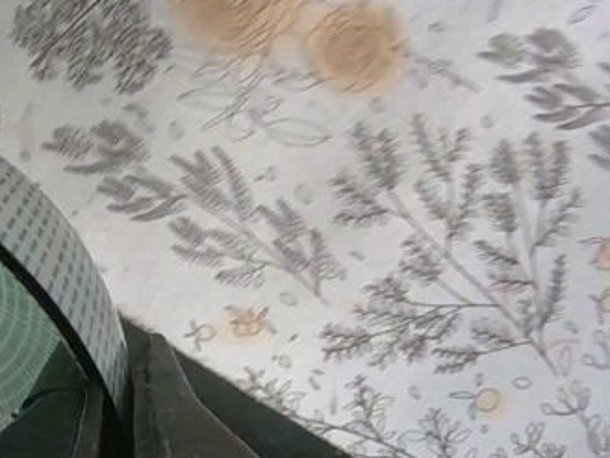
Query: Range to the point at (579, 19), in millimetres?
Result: 282 mm
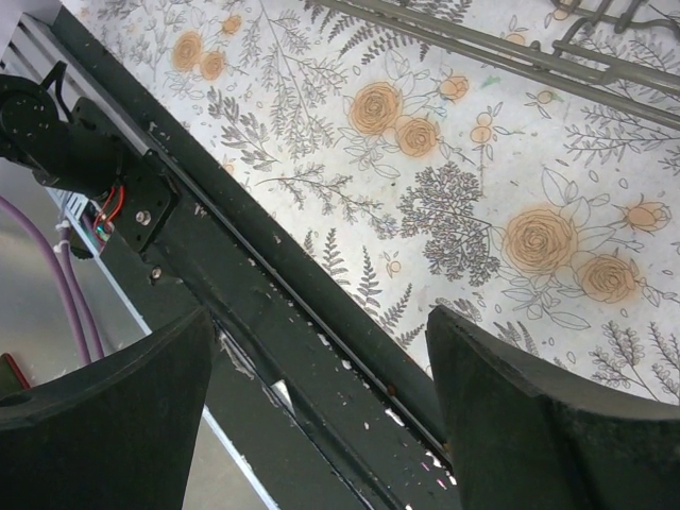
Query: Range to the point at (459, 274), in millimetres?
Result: 298 mm
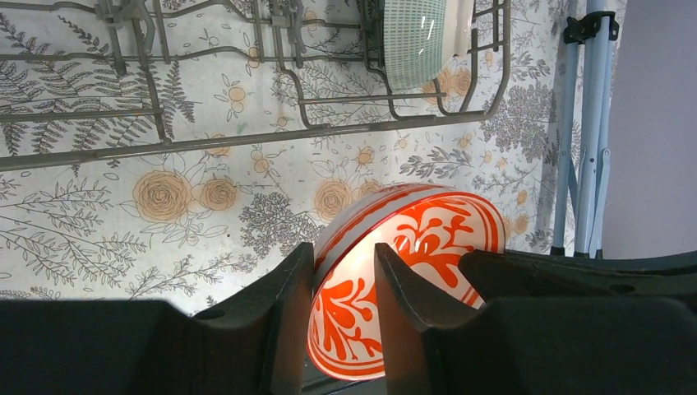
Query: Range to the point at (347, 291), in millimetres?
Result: 207 mm
